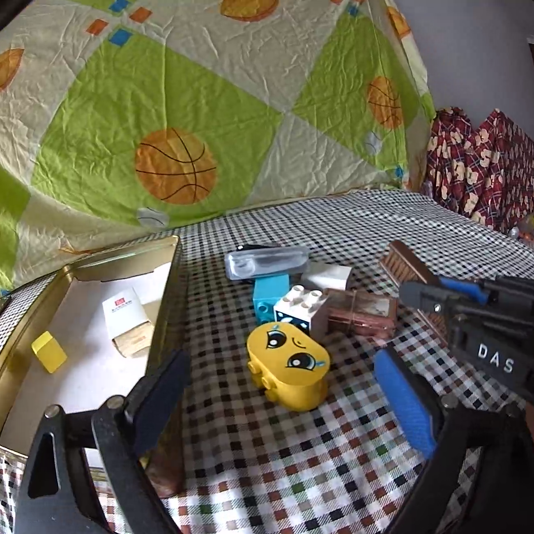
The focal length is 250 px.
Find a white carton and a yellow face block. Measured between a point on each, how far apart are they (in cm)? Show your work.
White carton: at (129, 321), depth: about 18.7 cm
Yellow face block: at (286, 371), depth: about 14.0 cm
Gap across the image: about 13.6 cm
Depth gap = 18.7 - 14.0 = 4.7 cm
Total distance = sqrt(gap across the image^2 + depth gap^2) = sqrt(13.6^2 + 4.7^2) = 14.4 cm
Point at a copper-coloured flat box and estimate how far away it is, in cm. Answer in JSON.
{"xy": [361, 316], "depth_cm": 19.6}
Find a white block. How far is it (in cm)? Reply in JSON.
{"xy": [327, 277], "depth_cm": 24.4}
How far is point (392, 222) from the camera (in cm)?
43.3
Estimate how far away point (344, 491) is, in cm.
9.6
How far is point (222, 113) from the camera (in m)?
0.385
